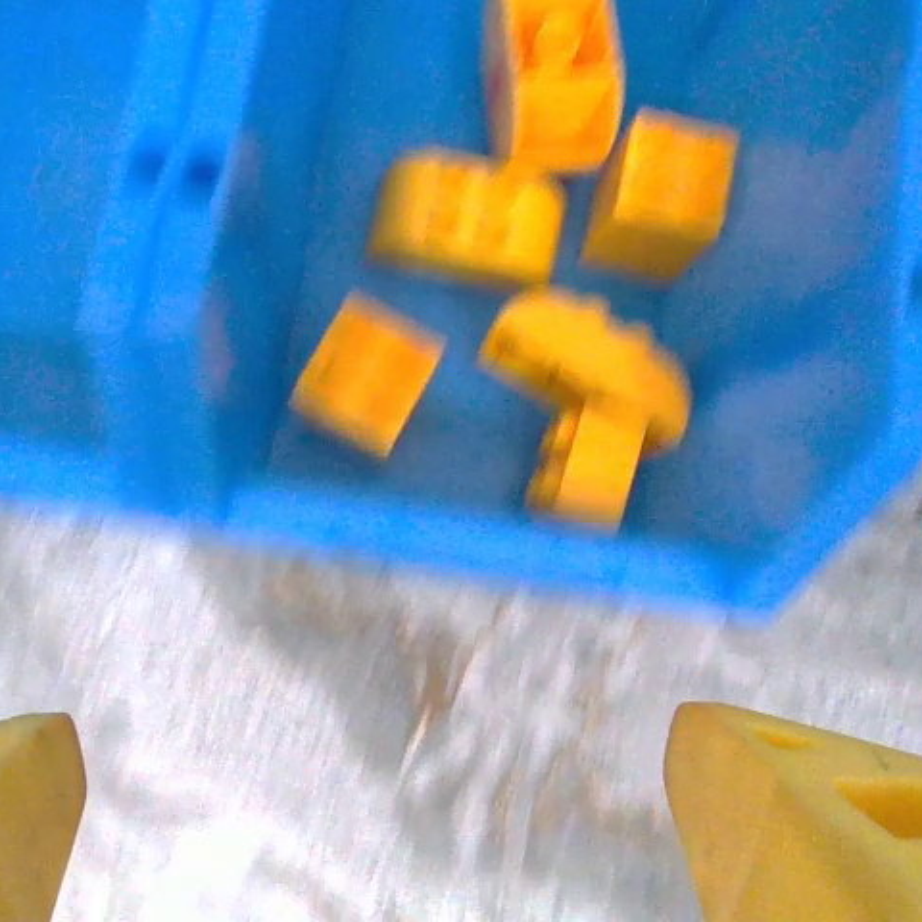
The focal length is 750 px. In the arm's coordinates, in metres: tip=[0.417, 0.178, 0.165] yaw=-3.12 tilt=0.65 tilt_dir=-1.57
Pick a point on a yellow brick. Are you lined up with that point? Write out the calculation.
Yellow brick: pixel (665, 187)
Spot straight below the gripper: (368, 668)
Gap right in the image ≈ 0.090 m
Gap up in the image ≈ 0.138 m
Image right, in the arm's axes = (cos(yaw), sin(yaw)) = (cos(-3.12), sin(-3.12)) = (-1.000, -0.022)
Image up, in the arm's axes = (-sin(yaw), cos(yaw)) = (0.022, -1.000)
Move = gap right × image right + gap up × image up = 0.090 × (-1.000, -0.022) + 0.138 × (0.022, -1.000) = (-0.087, -0.140) m
New position = tip + move = (0.417, 0.178) + (-0.087, -0.140) = (0.330, 0.038) m
Distance to move = √((-0.087)² + (-0.140)²) = 0.165 m
Lined up (within 0.02 m)? 0.165 ≥ 0.02, so no
